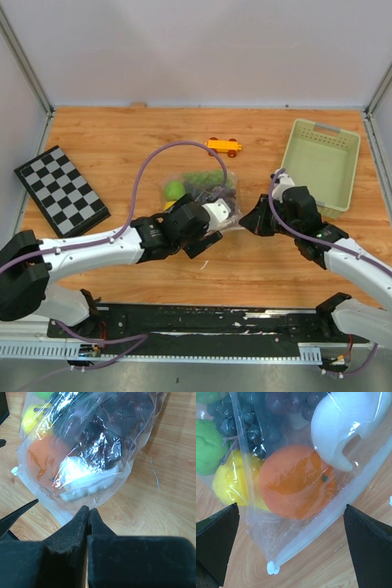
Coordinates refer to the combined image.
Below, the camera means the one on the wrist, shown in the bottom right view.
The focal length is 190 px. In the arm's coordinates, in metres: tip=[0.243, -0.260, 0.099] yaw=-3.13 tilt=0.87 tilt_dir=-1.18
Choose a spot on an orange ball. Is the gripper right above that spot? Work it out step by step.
Orange ball: at (297, 482)
Spot straight below the gripper: (299, 504)
Offset right in the picture ≈ 0.000 m
Offset up in the picture ≈ 0.020 m
Picture right, in the arm's axes = (cos(yaw), sin(yaw)) = (cos(-3.13), sin(-3.13)) = (-1.000, -0.012)
Picture up, in the arm's axes = (-sin(yaw), cos(yaw)) = (0.012, -1.000)
Move = offset right × picture right + offset up × picture up = 0.000 × (-1.000, -0.012) + 0.020 × (0.012, -1.000) = (0.000, -0.020) m
New position = tip + move = (0.243, -0.260) + (0.000, -0.020) = (0.243, -0.280) m
Length of the move = √(0.000² + (-0.020)²) = 0.02000 m
Lined up (within 0.02 m)? 0.02000 ≥ 0.02, so no
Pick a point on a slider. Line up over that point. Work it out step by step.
Slider: at (272, 567)
Spot straight below the gripper: (299, 504)
Offset right in the picture ≈ -0.044 m
Offset up in the picture ≈ -0.084 m
Picture right, in the arm's axes = (cos(yaw), sin(yaw)) = (cos(-3.13), sin(-3.13)) = (-1.000, -0.012)
Picture up, in the arm's axes = (-sin(yaw), cos(yaw)) = (0.012, -1.000)
Move = offset right × picture right + offset up × picture up = -0.044 × (-1.000, -0.012) + (-0.084) × (0.012, -1.000) = (0.043, 0.085) m
New position = tip + move = (0.243, -0.260) + (0.043, 0.085) = (0.286, -0.175) m
Length of the move = √(0.043² + 0.085²) = 0.095 m
Lined up already (within 0.02 m)? 0.095 ≥ 0.02, so no
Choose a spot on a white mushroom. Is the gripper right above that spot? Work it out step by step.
White mushroom: at (349, 415)
Spot straight below the gripper: (299, 504)
Offset right in the picture ≈ 0.042 m
Offset up in the picture ≈ 0.069 m
Picture right, in the arm's axes = (cos(yaw), sin(yaw)) = (cos(-3.13), sin(-3.13)) = (-1.000, -0.012)
Picture up, in the arm's axes = (-sin(yaw), cos(yaw)) = (0.012, -1.000)
Move = offset right × picture right + offset up × picture up = 0.042 × (-1.000, -0.012) + 0.069 × (0.012, -1.000) = (-0.041, -0.070) m
New position = tip + move = (0.243, -0.260) + (-0.041, -0.070) = (0.202, -0.330) m
Length of the move = √((-0.041)² + (-0.070)²) = 0.081 m
Lined up (within 0.02 m)? 0.081 ≥ 0.02, so no
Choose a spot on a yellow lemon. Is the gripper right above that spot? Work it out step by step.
Yellow lemon: at (230, 484)
Spot straight below the gripper: (299, 504)
Offset right in the picture ≈ -0.072 m
Offset up in the picture ≈ 0.014 m
Picture right, in the arm's axes = (cos(yaw), sin(yaw)) = (cos(-3.13), sin(-3.13)) = (-1.000, -0.012)
Picture up, in the arm's axes = (-sin(yaw), cos(yaw)) = (0.012, -1.000)
Move = offset right × picture right + offset up × picture up = -0.072 × (-1.000, -0.012) + 0.014 × (0.012, -1.000) = (0.072, -0.013) m
New position = tip + move = (0.243, -0.260) + (0.072, -0.013) = (0.315, -0.273) m
Length of the move = √(0.072² + (-0.013)²) = 0.073 m
Lined up (within 0.02 m)? 0.073 ≥ 0.02, so no
